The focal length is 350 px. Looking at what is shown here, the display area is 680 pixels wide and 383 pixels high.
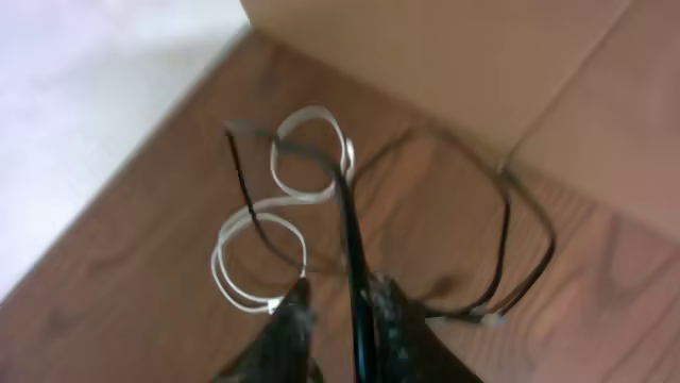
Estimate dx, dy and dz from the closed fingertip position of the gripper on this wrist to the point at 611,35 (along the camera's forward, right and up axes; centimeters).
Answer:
(13.9, 18.9, 14.0)

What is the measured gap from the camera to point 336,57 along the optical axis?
46.0 centimetres

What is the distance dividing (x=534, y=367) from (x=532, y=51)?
0.968ft

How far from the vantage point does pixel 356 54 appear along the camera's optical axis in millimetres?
423

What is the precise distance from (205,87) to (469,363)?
48.9 cm

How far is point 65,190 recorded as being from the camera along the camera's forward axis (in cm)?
41.5

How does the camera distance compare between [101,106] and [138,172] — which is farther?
[138,172]

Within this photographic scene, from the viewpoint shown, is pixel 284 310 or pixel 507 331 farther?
pixel 507 331

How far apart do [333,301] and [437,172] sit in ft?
0.638

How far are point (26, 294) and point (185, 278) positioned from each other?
213 mm

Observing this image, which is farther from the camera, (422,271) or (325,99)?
(325,99)

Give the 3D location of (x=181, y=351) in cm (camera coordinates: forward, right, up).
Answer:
(38.4, -17.4, -18.1)

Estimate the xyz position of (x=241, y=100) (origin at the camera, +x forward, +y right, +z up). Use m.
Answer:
(0.492, -0.135, 0.127)

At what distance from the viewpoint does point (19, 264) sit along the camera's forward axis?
41.4 centimetres

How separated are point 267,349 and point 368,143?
39.4 centimetres

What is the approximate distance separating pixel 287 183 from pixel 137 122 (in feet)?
0.708

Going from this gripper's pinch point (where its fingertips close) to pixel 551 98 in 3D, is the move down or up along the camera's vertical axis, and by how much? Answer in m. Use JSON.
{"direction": "up", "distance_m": 0.118}

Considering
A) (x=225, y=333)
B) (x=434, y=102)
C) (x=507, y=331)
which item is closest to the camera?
(x=507, y=331)

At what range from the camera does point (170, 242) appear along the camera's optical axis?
1.416 ft

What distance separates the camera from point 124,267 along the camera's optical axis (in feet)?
1.402

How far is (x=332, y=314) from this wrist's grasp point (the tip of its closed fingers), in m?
0.300

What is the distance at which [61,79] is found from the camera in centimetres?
35.3

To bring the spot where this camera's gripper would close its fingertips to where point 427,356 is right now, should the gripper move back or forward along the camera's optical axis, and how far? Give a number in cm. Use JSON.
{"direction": "back", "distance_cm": 3.4}

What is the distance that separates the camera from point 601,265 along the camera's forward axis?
1.178ft

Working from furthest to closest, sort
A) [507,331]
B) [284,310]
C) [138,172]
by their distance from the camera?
[138,172]
[507,331]
[284,310]

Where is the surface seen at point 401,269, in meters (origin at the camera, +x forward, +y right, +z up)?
(0.384, 0.072, -0.089)

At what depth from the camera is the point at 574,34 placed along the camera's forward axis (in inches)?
9.77
